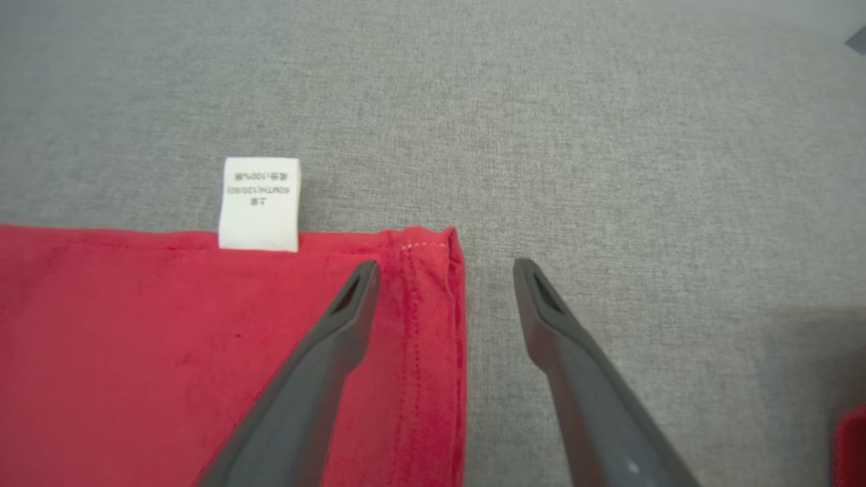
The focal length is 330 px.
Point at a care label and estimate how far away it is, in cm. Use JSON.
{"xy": [260, 178], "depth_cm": 11.3}
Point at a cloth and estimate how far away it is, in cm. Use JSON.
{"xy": [154, 322], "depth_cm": 11.0}
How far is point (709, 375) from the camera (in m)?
0.12
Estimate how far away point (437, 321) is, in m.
0.11
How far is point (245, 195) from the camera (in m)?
0.11
